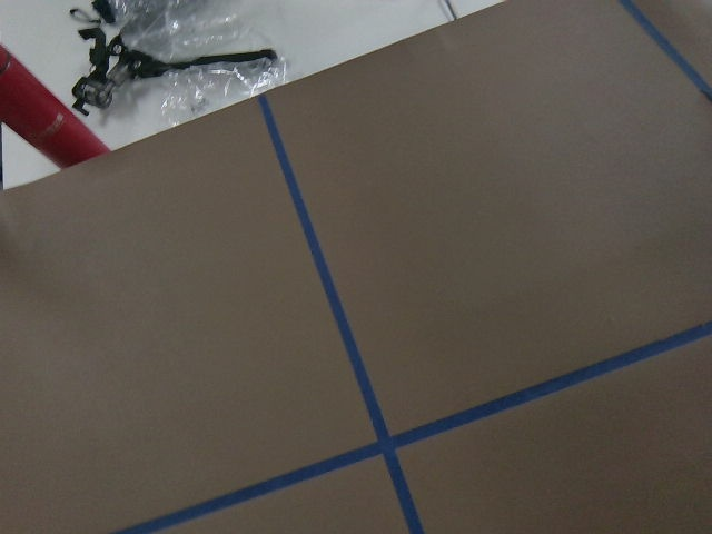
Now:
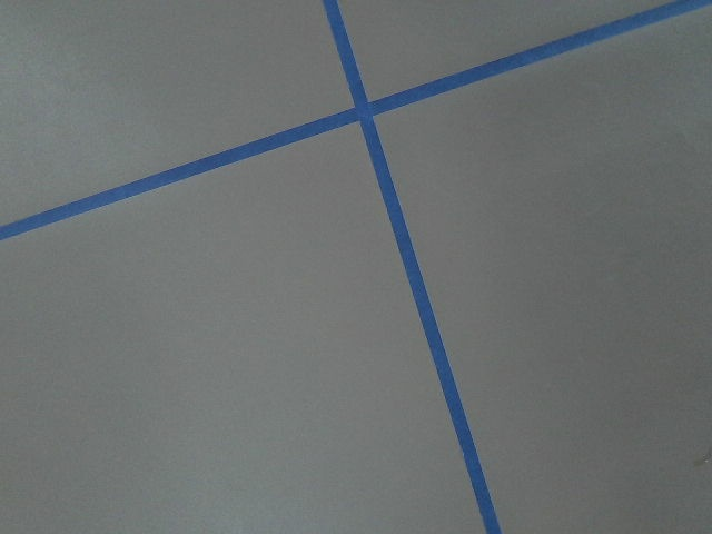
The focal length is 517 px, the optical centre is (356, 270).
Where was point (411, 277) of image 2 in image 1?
out of view
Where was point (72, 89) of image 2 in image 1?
[147, 370]
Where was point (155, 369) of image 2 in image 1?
out of view
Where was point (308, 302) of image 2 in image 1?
out of view
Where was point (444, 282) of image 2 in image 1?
out of view
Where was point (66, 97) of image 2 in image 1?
[141, 377]
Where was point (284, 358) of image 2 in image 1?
out of view
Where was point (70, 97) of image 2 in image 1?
[144, 377]
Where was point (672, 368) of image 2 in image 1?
out of view
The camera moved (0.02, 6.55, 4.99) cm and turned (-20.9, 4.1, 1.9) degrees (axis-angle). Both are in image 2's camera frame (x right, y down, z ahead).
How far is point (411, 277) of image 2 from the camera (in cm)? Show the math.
Same point in image 1: out of view, so can't triangulate
Estimated depth ≈ 37.1 cm
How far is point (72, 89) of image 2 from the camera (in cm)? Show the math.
Same point in image 1: (147, 370)
Lens distortion: small
Corrected for the turn = (147, 370) rotated by (20.9, -4.1, -1.9) degrees = (104, 187)
Parallax in y = 187 - 89 = 98 px
Pixels from centre = 187 - 270 = -83 px
Depth = (focal length × move down - pixels from centre × move ahead) / parallax = (517 × 6.55 - (-83) × 4.99) / 98 = (3386.35 - (-414.17)) / 98 = 3800.52 / 98 = 38.8 cm
